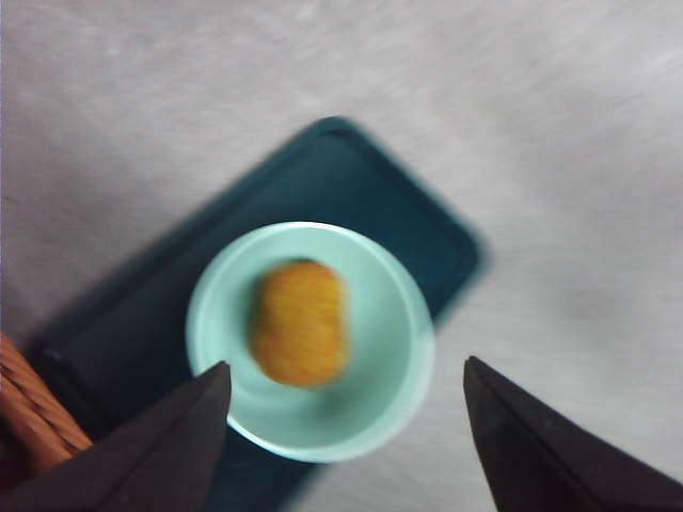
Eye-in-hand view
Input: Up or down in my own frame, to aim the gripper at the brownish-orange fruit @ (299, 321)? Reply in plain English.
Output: In the gripper frame, pointing straight at the brownish-orange fruit @ (299, 321) requires the gripper to move down.
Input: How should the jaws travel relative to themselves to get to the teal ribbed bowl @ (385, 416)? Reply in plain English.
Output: 1.8 cm right, 9.8 cm down and 10.5 cm forward, gripper frame.
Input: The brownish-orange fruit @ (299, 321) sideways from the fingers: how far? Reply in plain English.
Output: Probably 2.8 cm left.
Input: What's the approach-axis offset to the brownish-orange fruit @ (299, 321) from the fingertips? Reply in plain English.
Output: I'd say 13.0 cm.
